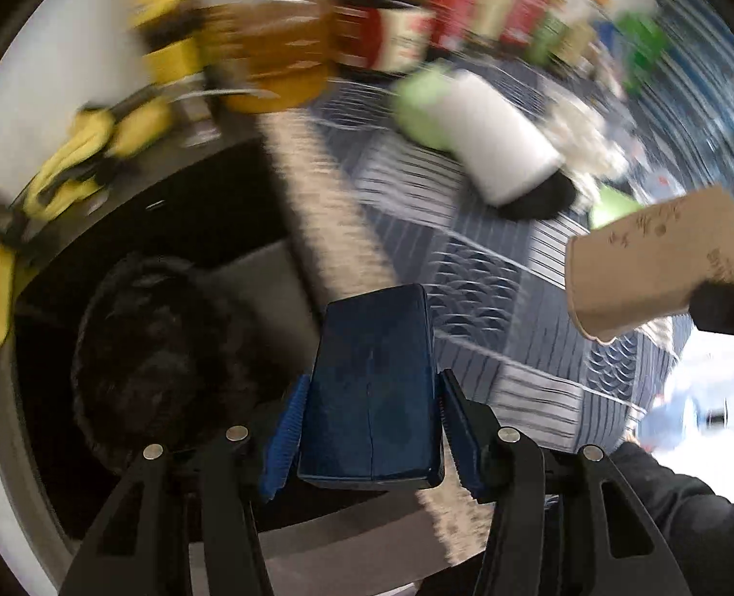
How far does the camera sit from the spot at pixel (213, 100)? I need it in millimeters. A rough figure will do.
The depth is 241 mm.
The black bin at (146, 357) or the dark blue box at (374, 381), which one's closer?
The dark blue box, I think.
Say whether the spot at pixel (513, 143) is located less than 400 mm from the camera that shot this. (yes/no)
yes
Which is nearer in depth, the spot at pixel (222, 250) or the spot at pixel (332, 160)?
The spot at pixel (332, 160).
